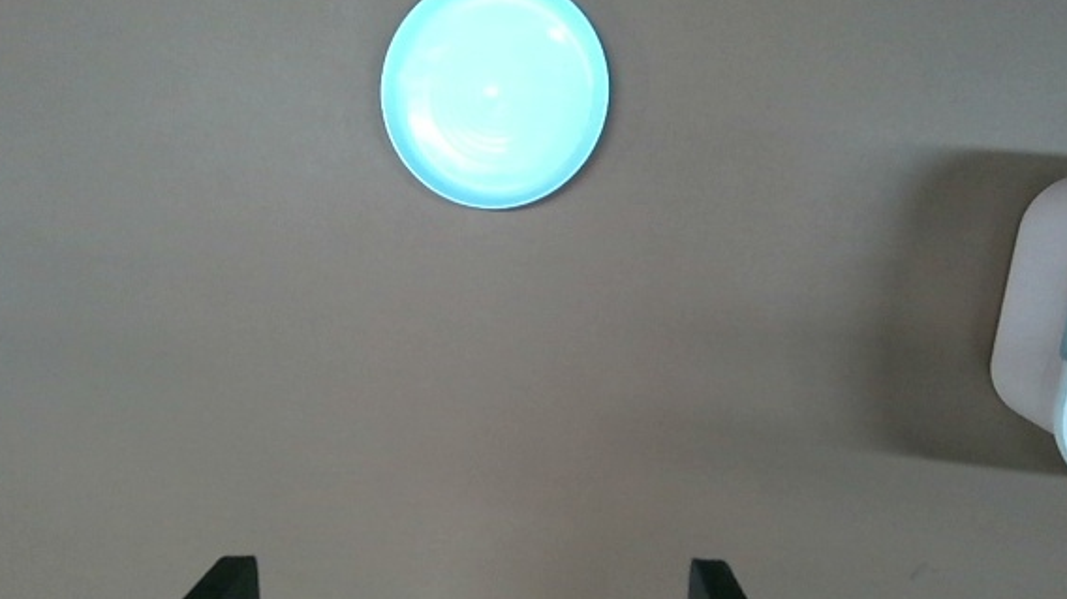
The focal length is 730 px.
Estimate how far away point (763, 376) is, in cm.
61.6
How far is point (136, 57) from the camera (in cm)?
62.2
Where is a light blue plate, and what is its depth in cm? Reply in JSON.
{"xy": [494, 87], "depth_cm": 59.5}
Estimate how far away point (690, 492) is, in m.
0.637
